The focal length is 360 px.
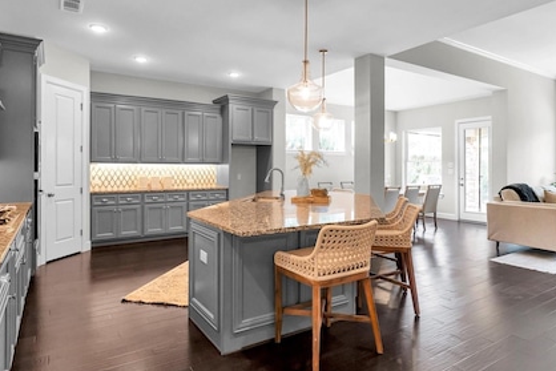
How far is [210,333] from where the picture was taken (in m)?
2.76

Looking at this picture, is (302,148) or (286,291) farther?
(302,148)

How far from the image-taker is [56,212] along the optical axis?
4865 millimetres

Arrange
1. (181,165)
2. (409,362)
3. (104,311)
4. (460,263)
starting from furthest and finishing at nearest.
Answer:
(181,165) > (460,263) > (104,311) > (409,362)

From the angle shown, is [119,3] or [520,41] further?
[520,41]

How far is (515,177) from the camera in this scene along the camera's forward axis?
688cm

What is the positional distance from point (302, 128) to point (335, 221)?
6.42 meters

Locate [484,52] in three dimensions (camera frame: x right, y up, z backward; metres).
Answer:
(3.49, 2.26, -6.02)

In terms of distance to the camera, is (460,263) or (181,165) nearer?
(460,263)

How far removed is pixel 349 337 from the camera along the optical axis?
2.85 m

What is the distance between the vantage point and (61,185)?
16.1 ft

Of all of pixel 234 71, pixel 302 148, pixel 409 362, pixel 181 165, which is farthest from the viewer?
pixel 302 148

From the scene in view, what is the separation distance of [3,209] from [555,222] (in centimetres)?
637

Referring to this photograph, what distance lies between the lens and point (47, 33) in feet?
13.5

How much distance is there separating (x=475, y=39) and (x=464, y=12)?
85.3 inches

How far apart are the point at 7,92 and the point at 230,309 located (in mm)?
3315

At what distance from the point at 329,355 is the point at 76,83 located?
4.79 meters

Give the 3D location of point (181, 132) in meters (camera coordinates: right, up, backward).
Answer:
(-1.73, 0.97, -6.44)

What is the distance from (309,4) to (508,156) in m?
5.33

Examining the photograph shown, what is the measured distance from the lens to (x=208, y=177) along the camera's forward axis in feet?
23.7

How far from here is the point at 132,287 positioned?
3.89m

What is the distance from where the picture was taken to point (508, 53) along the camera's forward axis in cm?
612

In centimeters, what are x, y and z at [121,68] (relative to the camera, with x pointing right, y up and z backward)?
(-252, 189, -569)
